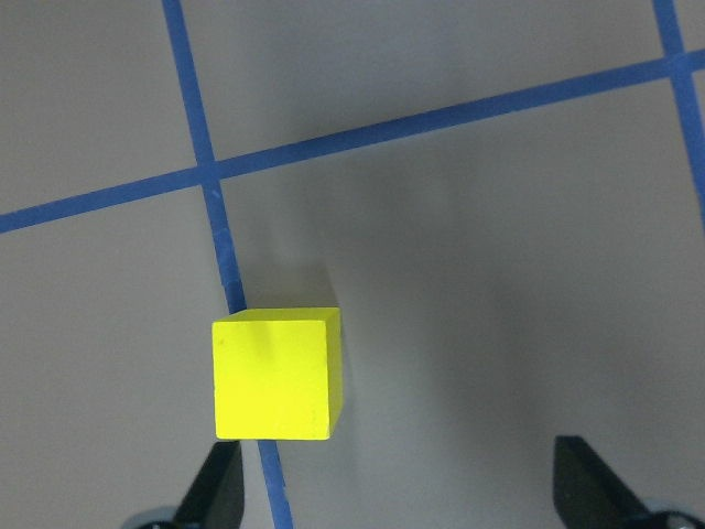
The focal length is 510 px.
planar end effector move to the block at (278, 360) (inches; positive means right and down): [-1.8, -0.5]
